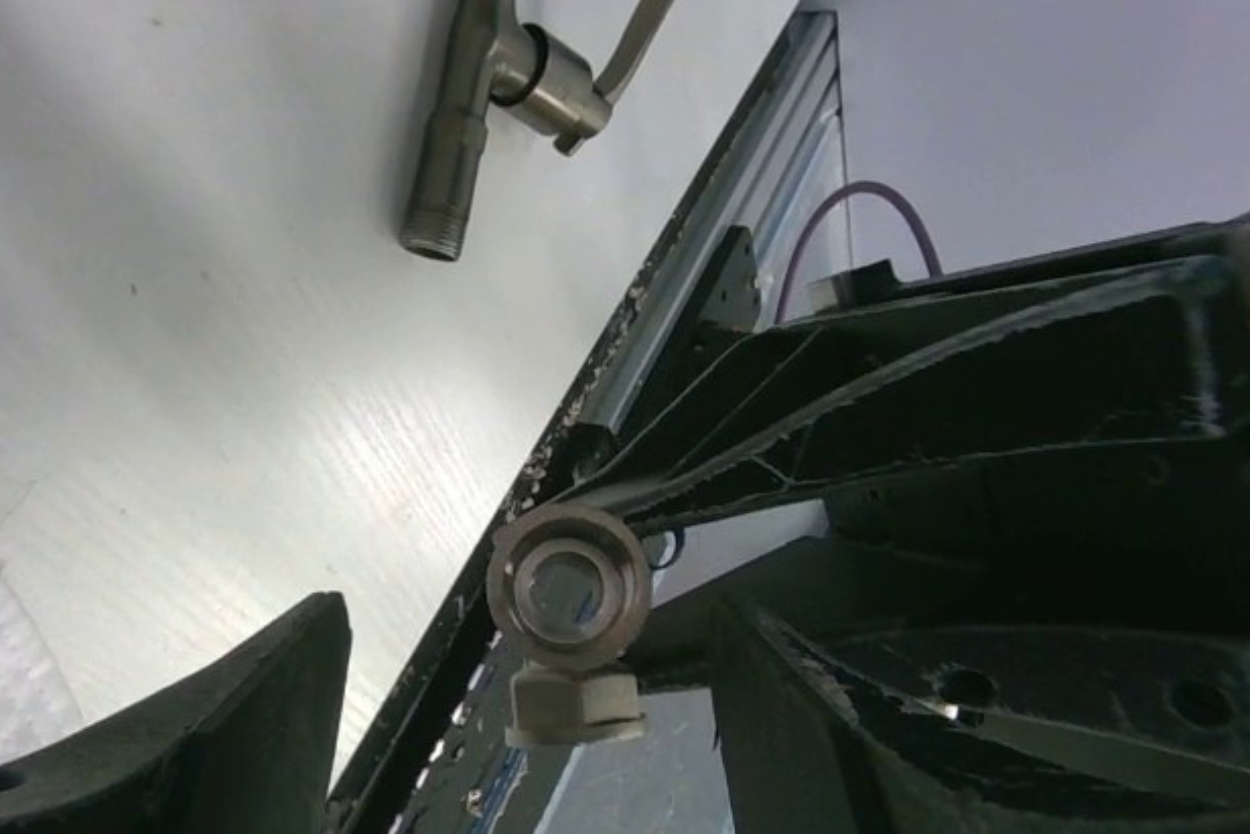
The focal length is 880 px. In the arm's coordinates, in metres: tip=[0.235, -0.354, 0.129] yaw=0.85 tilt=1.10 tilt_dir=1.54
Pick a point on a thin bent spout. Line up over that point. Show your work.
Thin bent spout: at (496, 92)
Where the gripper would land: (117, 492)
Error right in the picture ≈ 0.139 m
Error up in the picture ≈ 0.106 m
Picture right, in the arm's axes = (cos(yaw), sin(yaw)) = (cos(0.85), sin(0.85)) = (0.660, 0.751)
Picture up, in the arm's axes = (-sin(yaw), cos(yaw)) = (-0.751, 0.660)
Move = error right × picture right + error up × picture up = 0.139 × (0.660, 0.751) + 0.106 × (-0.751, 0.660) = (0.012, 0.174) m
Goal = tip + move = (0.235, -0.354) + (0.012, 0.174) = (0.247, -0.180) m
Length of the move = √(0.012² + 0.174²) = 0.174 m
Lined up already (within 0.02 m)? 0.174 ≥ 0.02, so no
